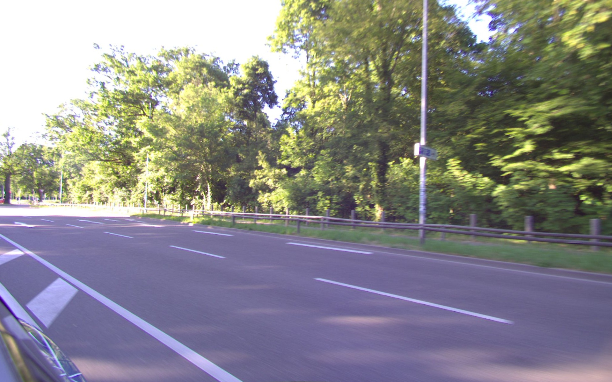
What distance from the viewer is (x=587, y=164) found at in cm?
1000

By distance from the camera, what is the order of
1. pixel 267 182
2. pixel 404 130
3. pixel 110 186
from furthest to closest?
pixel 110 186 > pixel 267 182 > pixel 404 130

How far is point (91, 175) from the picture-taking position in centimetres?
4815

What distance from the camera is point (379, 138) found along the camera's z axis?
1423 centimetres

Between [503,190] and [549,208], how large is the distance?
138 cm

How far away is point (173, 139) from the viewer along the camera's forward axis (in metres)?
26.9

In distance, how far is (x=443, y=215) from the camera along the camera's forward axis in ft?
42.1

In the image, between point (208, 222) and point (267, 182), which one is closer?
point (208, 222)

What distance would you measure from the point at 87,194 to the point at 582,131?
60.5m

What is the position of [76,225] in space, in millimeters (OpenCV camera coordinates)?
(-12061, 1844, 17028)

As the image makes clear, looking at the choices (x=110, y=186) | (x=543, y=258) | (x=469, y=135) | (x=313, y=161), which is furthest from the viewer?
(x=110, y=186)

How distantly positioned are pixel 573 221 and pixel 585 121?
412 centimetres

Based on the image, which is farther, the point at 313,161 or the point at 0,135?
the point at 0,135

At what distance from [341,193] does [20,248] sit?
15666mm

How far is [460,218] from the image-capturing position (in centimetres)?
1439

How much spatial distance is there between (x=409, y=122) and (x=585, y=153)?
665 centimetres

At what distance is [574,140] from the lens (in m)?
11.1

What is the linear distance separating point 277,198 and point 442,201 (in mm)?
10728

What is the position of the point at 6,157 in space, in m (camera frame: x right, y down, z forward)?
(-58.85, -6.41, 63.54)

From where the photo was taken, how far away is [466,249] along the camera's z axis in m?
7.49

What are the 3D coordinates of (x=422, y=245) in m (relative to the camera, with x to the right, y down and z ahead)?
(3.24, 1.46, 8.53)

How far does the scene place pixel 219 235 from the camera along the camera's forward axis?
12.7 meters

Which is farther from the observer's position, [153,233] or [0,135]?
[0,135]
